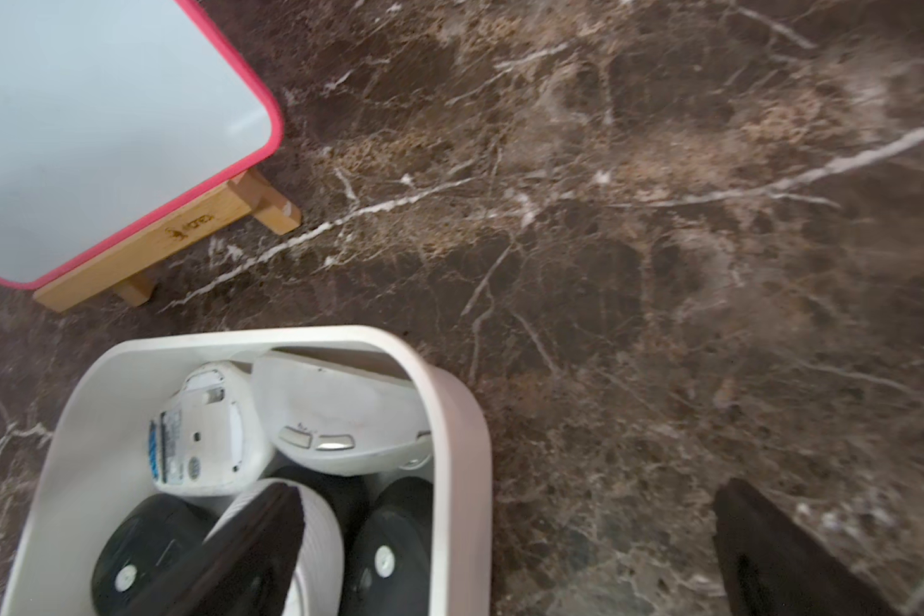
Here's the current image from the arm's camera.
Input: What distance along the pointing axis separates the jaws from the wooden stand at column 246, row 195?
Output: 17.9 centimeters
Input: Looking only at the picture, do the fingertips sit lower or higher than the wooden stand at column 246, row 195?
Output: lower
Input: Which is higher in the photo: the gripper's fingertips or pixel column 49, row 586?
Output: the gripper's fingertips
